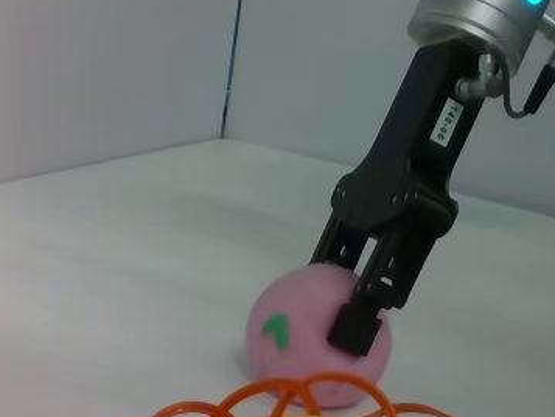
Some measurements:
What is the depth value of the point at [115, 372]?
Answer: about 40.6 centimetres
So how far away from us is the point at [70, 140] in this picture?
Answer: about 70.5 centimetres
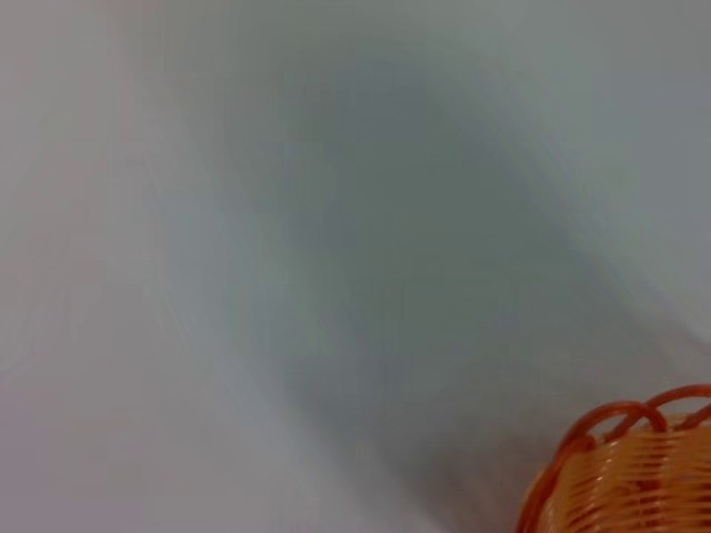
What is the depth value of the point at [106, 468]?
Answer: about 20.7 centimetres
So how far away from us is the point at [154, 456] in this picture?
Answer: about 21.1 centimetres
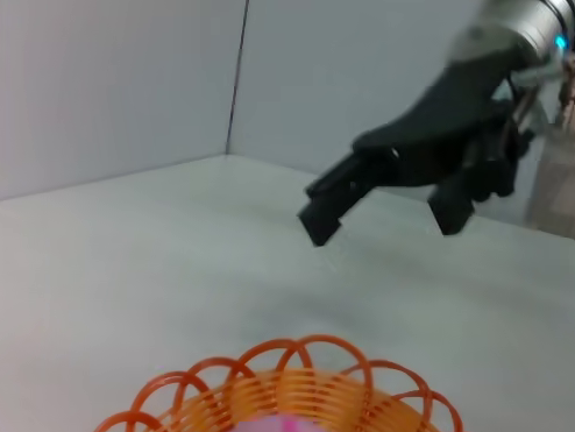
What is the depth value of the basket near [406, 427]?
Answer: about 29.7 centimetres
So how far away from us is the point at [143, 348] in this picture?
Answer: about 38.3 centimetres
